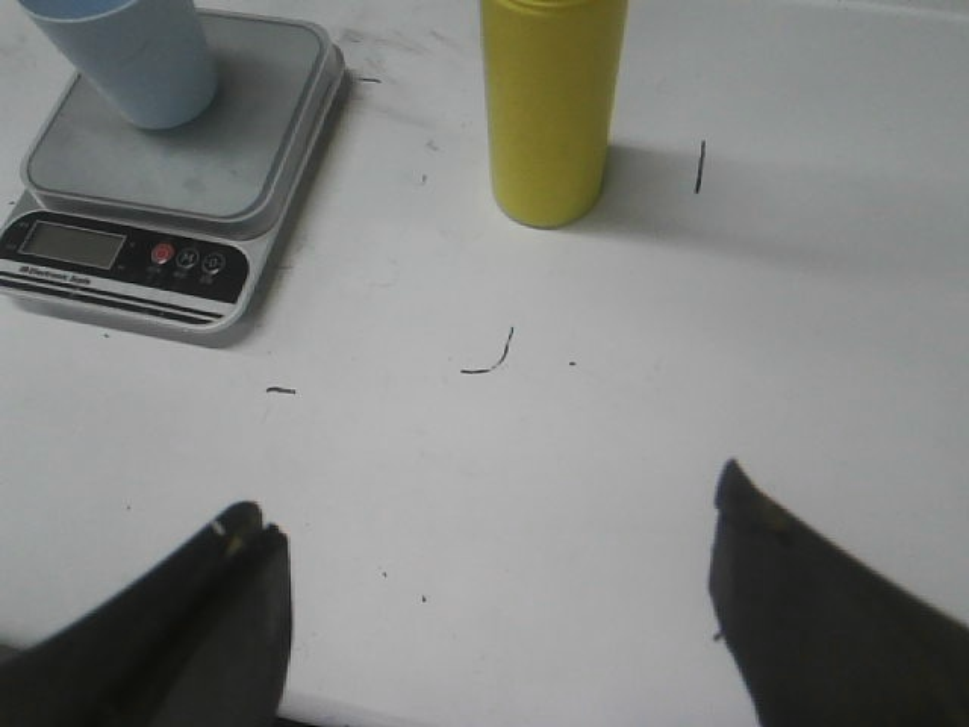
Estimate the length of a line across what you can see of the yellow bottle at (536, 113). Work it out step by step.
Real size ≈ 5.8 cm
Edge pixels: (488, 113), (610, 113)
Size in the image = 610 - 488 = 122 px
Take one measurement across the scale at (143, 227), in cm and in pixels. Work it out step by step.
Real size ≈ 14.9 cm
Edge pixels: (51, 112), (288, 214)
Size in the image = sqrt((288 - 51)^2 + (214 - 112)^2) = 258 px
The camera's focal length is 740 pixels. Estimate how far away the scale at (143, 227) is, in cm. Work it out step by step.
Distance = focal length * real size / size in the image = 740 * 14.9 / 258 = 42.7 cm
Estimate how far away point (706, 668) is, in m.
0.31
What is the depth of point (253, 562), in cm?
10.1
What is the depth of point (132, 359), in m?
0.39
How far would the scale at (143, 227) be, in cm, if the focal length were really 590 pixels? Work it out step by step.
Distance = focal length * real size / size in the image = 590 * 14.9 / 258 = 34.1 cm
